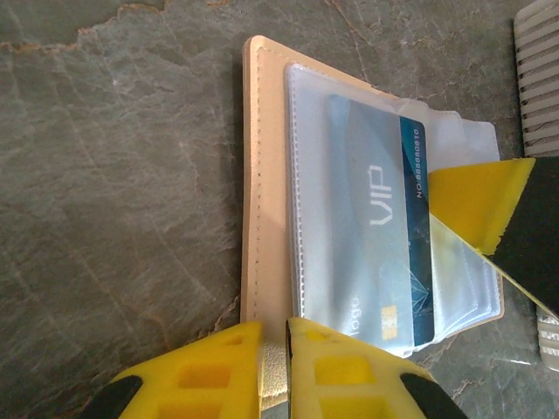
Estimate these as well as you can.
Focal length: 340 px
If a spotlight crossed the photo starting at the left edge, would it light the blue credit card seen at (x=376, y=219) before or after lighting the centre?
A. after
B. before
A.
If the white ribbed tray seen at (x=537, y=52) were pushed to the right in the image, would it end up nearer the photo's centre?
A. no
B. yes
A.
